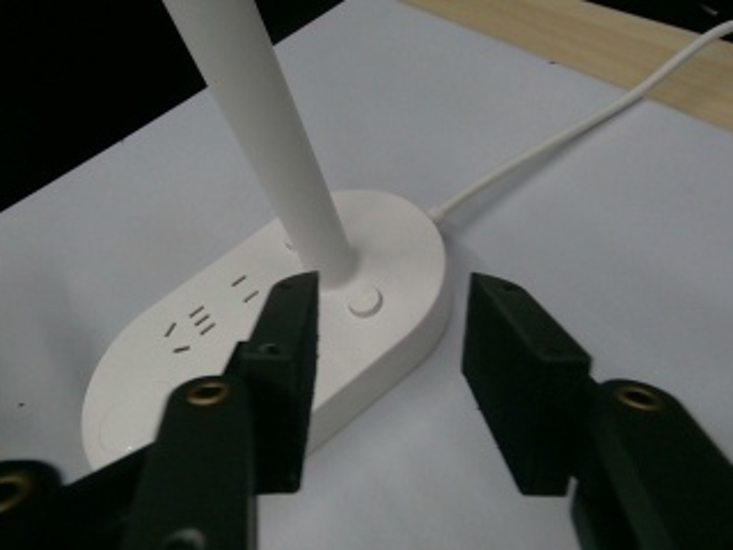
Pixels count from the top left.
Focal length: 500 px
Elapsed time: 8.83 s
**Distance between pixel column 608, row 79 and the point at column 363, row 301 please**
0.229 m

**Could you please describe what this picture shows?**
A dark two-fingered gripper is positioned over a white device with a rounded base, socket slots and an upright post, resting on a pale surface.

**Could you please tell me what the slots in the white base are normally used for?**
They are normally used for plugging in electrical devices.

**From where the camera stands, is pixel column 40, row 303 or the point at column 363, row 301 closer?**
The point at column 363, row 301

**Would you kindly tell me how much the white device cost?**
Sorry, I can't tell its price from the photo.

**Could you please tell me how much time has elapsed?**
The elapsed time is 8.83 seconds.

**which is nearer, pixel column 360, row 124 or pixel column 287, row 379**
Pixel column 287, row 379

